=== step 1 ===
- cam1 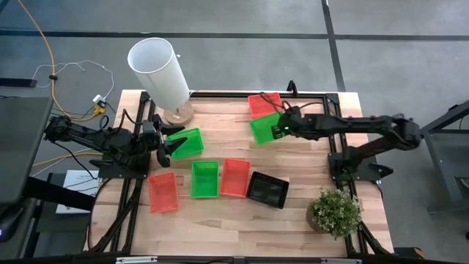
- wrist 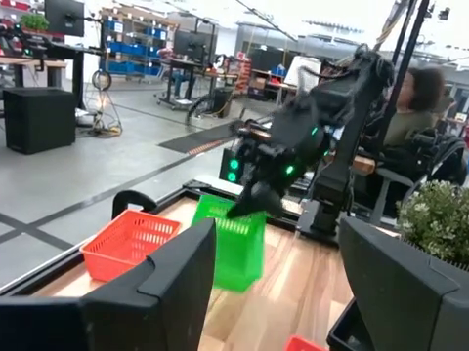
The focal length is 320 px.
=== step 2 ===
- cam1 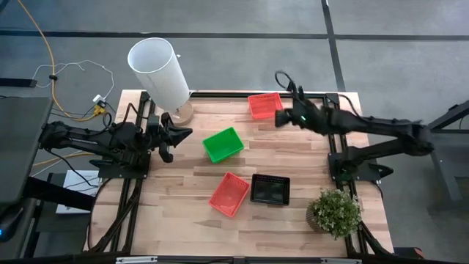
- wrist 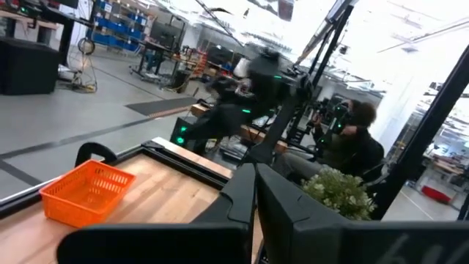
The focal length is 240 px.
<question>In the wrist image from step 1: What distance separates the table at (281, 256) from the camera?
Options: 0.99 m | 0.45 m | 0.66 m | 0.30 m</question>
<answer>0.66 m</answer>
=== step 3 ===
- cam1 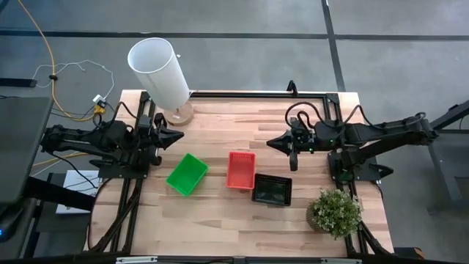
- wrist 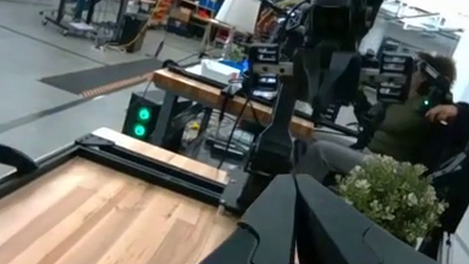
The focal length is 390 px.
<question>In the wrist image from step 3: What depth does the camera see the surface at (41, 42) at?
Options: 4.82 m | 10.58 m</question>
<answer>4.82 m</answer>
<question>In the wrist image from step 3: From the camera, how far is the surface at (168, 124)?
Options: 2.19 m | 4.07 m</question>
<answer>2.19 m</answer>
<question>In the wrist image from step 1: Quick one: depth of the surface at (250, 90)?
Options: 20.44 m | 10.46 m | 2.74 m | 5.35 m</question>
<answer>5.35 m</answer>
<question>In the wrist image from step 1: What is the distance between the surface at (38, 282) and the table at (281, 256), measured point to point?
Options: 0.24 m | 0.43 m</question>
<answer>0.43 m</answer>
